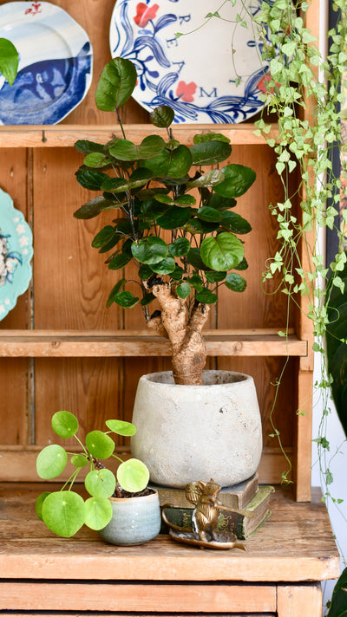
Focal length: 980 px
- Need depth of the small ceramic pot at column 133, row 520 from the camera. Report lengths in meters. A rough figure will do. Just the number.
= 1.5
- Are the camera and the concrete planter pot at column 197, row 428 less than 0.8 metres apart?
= No.
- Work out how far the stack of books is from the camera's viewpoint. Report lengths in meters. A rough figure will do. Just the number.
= 1.5
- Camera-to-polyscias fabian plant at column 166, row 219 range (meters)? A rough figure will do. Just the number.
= 1.5
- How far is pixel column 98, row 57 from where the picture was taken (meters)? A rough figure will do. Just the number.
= 1.8
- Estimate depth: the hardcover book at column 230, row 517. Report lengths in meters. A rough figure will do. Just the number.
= 1.5
